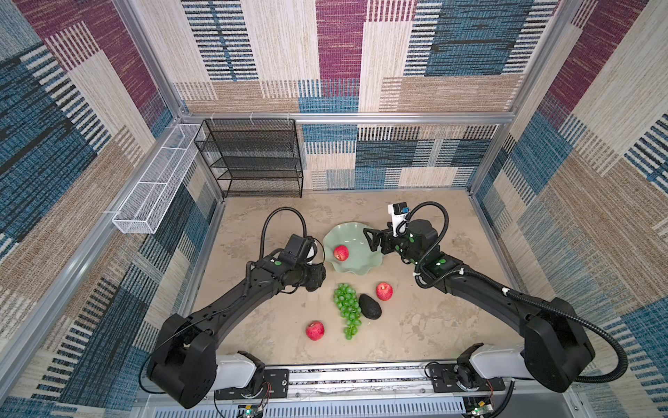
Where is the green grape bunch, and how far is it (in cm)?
(346, 300), 86.8 cm
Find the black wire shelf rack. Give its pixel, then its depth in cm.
(249, 158), 112.9 cm
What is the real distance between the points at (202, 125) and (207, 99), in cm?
9.0
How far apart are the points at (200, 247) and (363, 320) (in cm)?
73.2
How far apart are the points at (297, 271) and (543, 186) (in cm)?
81.6
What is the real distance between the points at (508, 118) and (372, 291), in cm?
78.9
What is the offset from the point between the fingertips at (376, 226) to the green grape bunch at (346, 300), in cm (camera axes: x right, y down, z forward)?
-9.2, 24.4, 3.3
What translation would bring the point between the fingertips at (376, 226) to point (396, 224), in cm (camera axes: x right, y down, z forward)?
4.1, -1.2, -10.6
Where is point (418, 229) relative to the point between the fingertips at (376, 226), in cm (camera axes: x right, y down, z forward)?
7.3, -0.1, -19.8
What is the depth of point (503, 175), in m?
1.047
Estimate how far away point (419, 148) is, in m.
1.112
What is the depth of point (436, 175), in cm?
122.0
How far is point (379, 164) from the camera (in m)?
1.171
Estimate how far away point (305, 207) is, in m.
1.186
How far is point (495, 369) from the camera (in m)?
0.584
